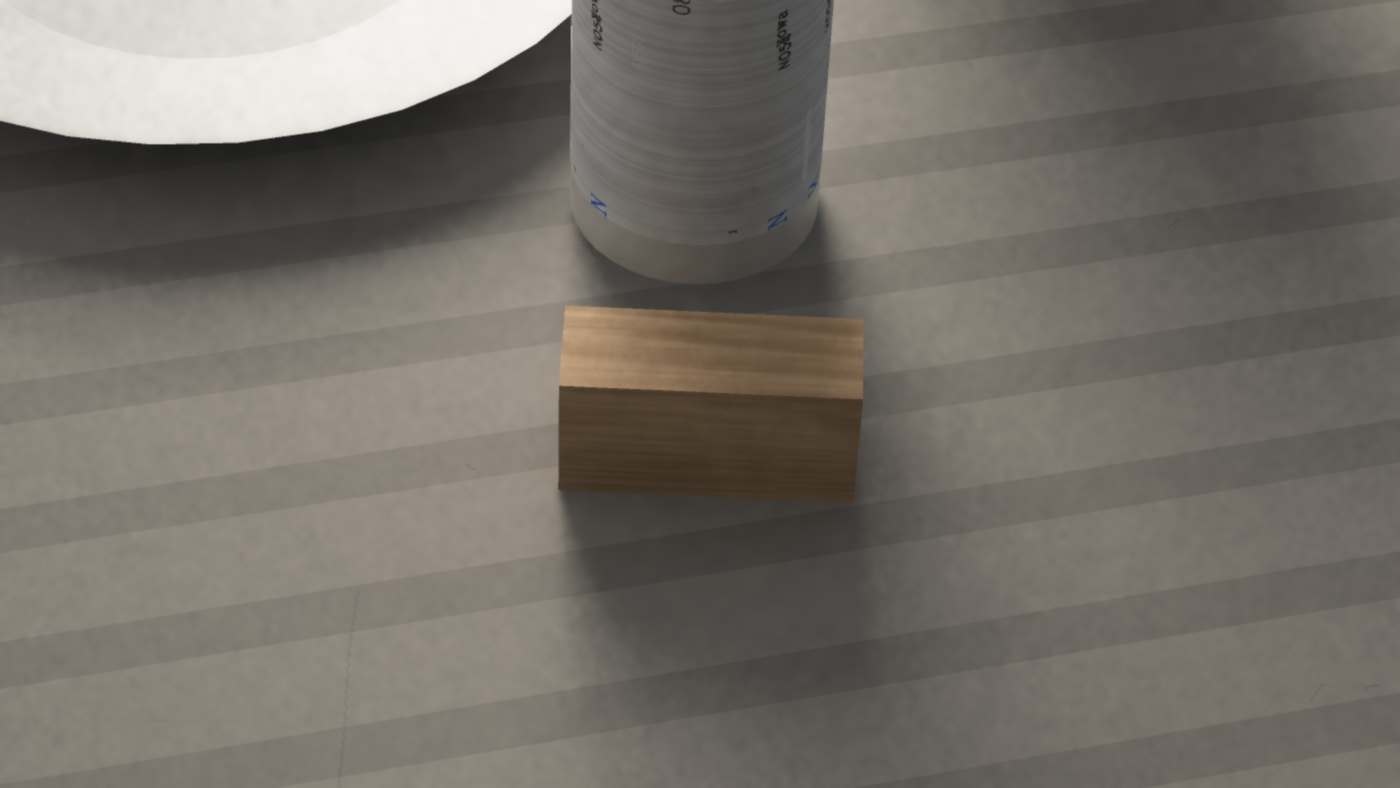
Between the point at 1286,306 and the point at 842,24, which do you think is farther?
the point at 842,24

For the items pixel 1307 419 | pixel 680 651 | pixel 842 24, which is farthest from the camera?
pixel 842 24

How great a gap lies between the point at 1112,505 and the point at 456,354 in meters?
0.18

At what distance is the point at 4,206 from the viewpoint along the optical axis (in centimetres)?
102.4

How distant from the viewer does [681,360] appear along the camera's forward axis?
3.073 feet

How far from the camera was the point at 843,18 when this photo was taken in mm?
1091

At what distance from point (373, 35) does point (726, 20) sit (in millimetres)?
161

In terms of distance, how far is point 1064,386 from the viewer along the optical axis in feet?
3.25

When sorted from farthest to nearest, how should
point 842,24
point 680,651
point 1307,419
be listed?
point 842,24, point 1307,419, point 680,651

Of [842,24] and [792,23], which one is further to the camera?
[842,24]

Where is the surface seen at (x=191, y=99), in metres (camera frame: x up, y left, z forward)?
(0.083, 0.143, 1.038)

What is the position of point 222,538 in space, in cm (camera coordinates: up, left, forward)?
(-3.7, 12.2, 94.3)

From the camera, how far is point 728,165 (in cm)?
98.1

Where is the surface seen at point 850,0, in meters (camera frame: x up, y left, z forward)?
(0.117, -0.045, 1.097)

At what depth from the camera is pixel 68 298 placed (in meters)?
1.00

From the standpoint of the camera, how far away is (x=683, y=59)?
0.95 meters

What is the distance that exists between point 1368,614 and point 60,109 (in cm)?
38.4

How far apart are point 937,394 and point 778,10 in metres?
0.12

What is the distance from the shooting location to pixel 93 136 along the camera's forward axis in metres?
1.01

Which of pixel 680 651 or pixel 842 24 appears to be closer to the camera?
pixel 680 651

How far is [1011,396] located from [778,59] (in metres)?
0.11

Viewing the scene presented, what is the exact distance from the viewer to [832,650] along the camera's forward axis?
3.030 feet

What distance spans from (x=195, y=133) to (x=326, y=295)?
0.06 m
